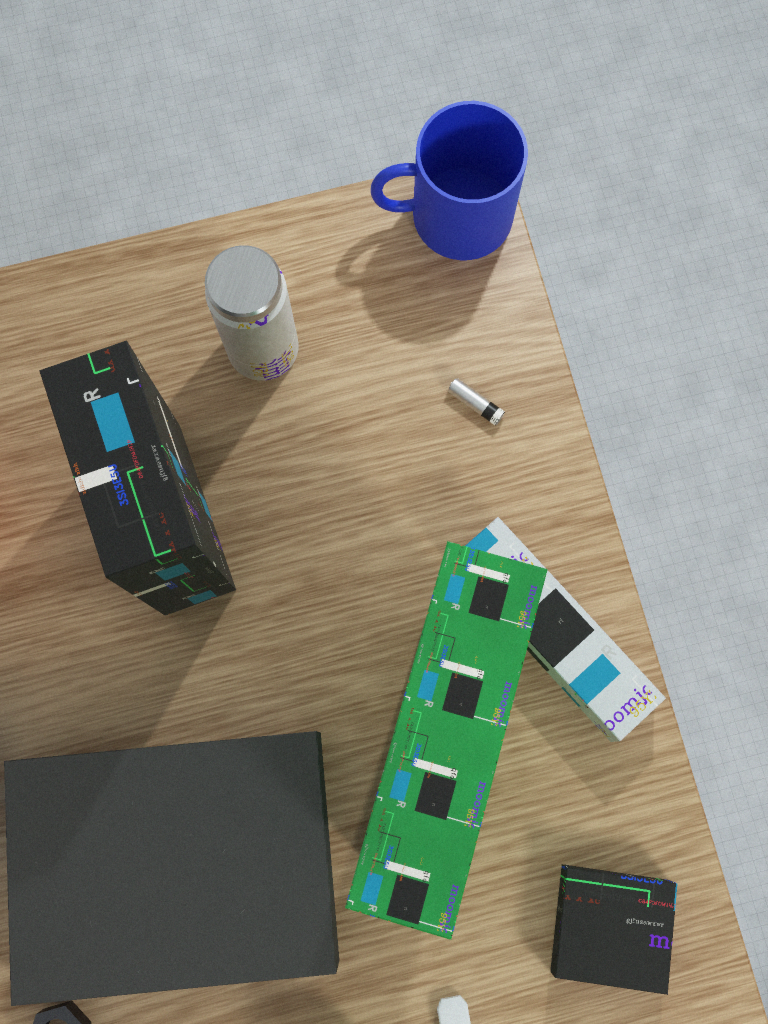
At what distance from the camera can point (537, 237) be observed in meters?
1.998

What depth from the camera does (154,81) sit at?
6.754 ft

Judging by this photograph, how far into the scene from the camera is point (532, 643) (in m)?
0.915

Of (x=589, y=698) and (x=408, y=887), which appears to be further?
(x=589, y=698)

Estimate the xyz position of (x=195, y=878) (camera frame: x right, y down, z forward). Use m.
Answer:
(-0.137, 0.267, 0.862)

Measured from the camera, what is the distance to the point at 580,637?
0.916 metres

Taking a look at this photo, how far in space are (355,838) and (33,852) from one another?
0.793ft

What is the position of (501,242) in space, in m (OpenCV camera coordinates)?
(0.101, -0.232, 1.020)

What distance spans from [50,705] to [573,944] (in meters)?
0.446

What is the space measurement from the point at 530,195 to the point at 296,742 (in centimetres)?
137.3

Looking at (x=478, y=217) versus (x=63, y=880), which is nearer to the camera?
(x=63, y=880)

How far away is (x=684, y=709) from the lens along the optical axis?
72.33 inches

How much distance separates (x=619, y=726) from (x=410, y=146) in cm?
138.7

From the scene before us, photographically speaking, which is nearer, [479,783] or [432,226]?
[479,783]

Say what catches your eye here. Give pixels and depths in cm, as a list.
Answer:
- box [136, 481]: 76.8 cm

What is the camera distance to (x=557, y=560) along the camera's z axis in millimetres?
969

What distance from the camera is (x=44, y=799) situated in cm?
87.3

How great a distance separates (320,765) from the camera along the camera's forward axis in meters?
0.893
